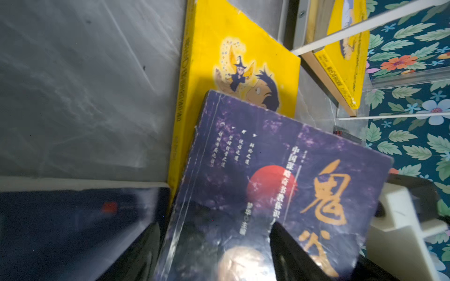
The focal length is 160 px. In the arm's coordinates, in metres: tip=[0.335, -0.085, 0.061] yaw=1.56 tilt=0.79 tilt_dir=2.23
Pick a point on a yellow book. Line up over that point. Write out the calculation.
Yellow book: pixel (235, 61)
Where the gripper would land: (205, 226)
Error right in the picture ≈ 0.045 m
Error up in the picture ≈ 0.119 m
Picture right, in the arm's axes = (cos(yaw), sin(yaw)) = (cos(1.56), sin(1.56)) = (0.011, 1.000)
Picture up, in the arm's axes = (-sin(yaw), cos(yaw)) = (-1.000, 0.011)
Move = error right × picture right + error up × picture up = 0.045 × (0.011, 1.000) + 0.119 × (-1.000, 0.011) = (-0.119, 0.046) m
Target = tip + move = (0.335, -0.085) + (-0.119, 0.046) = (0.216, -0.039) m
Length of the move = √((-0.119)² + 0.046²) = 0.128 m
Lined up before the move (within 0.02 m)? 0.128 ≥ 0.02, so no
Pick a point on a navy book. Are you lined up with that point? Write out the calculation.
Navy book: pixel (269, 170)
Where the gripper would land: (205, 226)
Error right in the picture ≈ 0.037 m
Error up in the picture ≈ 0.033 m
Picture right, in the arm's axes = (cos(yaw), sin(yaw)) = (cos(1.56), sin(1.56)) = (0.011, 1.000)
Picture up, in the arm's axes = (-sin(yaw), cos(yaw)) = (-1.000, 0.011)
Move = error right × picture right + error up × picture up = 0.037 × (0.011, 1.000) + 0.033 × (-1.000, 0.011) = (-0.033, 0.037) m
Target = tip + move = (0.335, -0.085) + (-0.033, 0.037) = (0.302, -0.048) m
Length of the move = √((-0.033)² + 0.037²) = 0.050 m
Lined up (within 0.02 m)? 0.050 ≥ 0.02, so no
